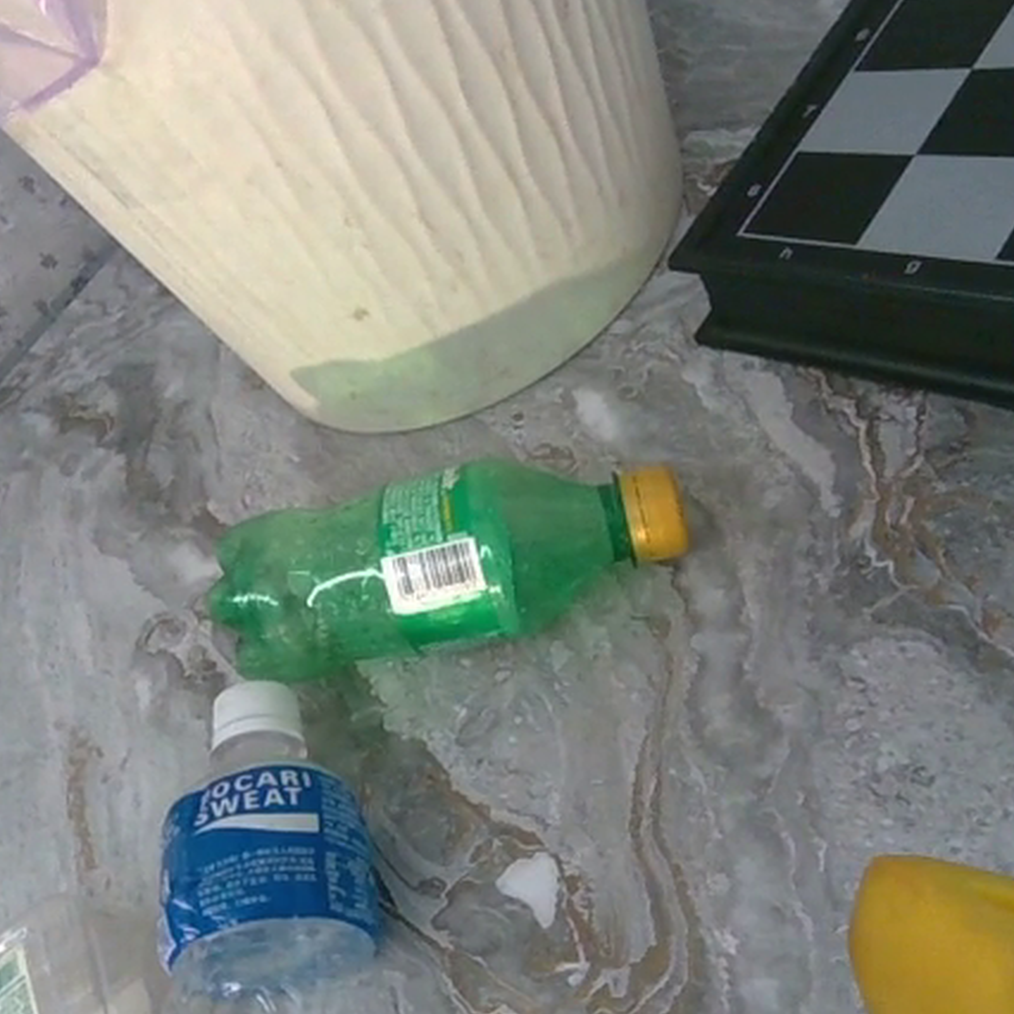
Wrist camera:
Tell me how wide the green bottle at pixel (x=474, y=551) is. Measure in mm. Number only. 54
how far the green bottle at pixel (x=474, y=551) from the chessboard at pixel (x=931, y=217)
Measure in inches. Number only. 6.8
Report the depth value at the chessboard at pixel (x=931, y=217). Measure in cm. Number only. 28.1
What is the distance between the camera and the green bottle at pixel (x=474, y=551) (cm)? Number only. 28.7
